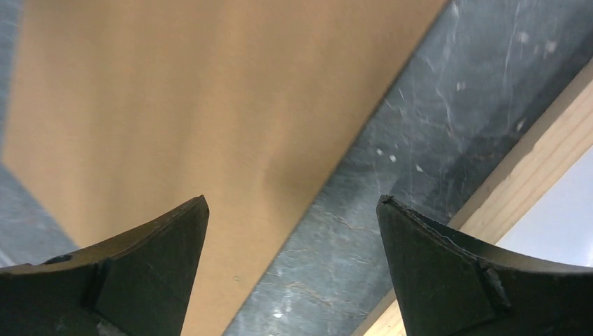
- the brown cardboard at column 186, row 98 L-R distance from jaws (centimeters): 7 to the left
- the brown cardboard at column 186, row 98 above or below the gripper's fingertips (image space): above
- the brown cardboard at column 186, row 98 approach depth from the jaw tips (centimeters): 9
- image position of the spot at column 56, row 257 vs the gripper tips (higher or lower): lower
